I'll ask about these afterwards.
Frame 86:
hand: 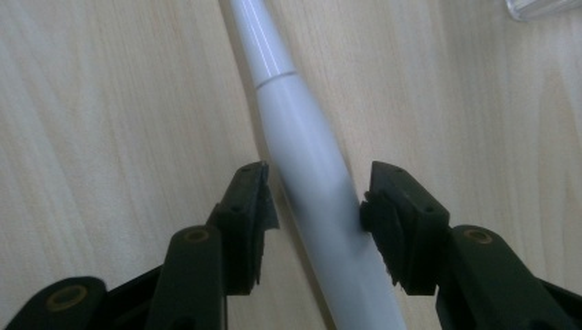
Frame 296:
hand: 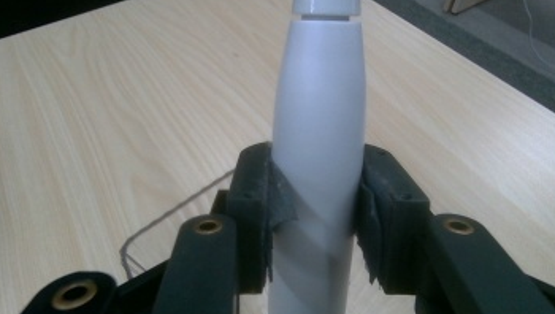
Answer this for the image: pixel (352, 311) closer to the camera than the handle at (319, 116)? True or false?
False.
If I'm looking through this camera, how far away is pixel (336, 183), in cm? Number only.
8.6
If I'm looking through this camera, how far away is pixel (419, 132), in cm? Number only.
30.6
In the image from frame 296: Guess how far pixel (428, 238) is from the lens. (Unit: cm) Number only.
6.9
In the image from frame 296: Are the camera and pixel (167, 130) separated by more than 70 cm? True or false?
False.
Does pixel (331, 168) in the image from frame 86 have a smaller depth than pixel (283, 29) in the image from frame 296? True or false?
True.
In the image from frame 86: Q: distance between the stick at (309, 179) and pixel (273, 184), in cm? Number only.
2.3
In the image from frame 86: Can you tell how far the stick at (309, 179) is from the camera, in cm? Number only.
8.8
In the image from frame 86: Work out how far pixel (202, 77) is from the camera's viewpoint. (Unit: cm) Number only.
11.9
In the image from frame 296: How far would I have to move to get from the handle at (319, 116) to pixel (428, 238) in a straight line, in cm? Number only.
3.5
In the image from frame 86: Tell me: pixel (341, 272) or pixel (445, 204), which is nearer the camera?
pixel (341, 272)
